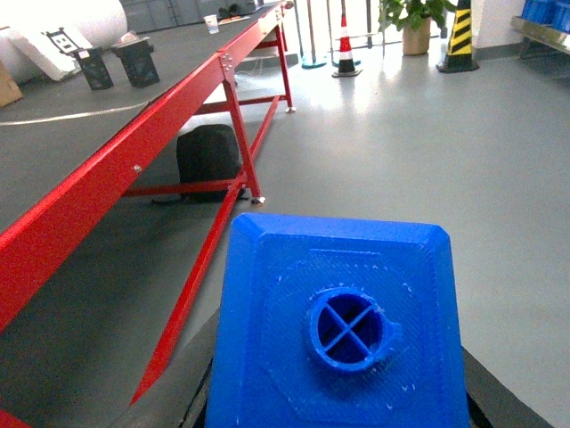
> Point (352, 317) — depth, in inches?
approximately 2.6 in
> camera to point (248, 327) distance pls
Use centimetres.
approximately 6.3 cm
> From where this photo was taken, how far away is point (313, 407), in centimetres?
approximately 6.3 cm
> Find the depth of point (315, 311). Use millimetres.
approximately 62 mm
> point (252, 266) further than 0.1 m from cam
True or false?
false
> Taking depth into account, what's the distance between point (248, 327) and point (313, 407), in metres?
approximately 0.018 m
